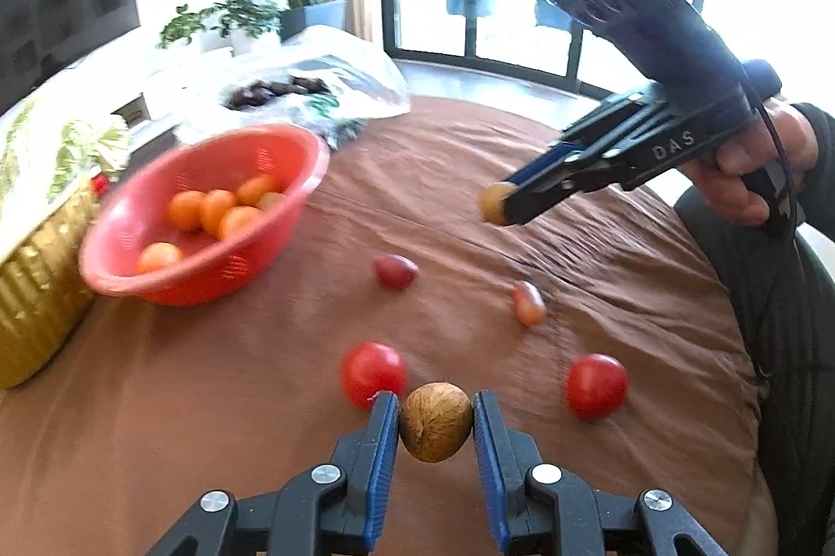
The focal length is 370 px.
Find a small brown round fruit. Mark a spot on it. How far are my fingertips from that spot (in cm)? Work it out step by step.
Where the fingertips would meet: at (434, 405), depth ≈ 13.1 cm
Small brown round fruit: at (437, 411), depth ≈ 11.5 cm
Forward = object depth - fingertip depth = 11.5 - 13.1 = -1.6 cm
Right of the fingertips ≈ 0.1 cm
Down from the fingertips ≈ -0.2 cm
Distance = √(forward² + right² + down²) = √((-1.6)² + 0.1² + (-0.2)²) = 1.6 cm
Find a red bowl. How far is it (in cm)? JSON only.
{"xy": [134, 221], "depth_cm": 22.0}
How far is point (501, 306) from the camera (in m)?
0.211
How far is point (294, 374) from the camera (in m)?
0.182
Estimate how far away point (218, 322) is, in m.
0.202
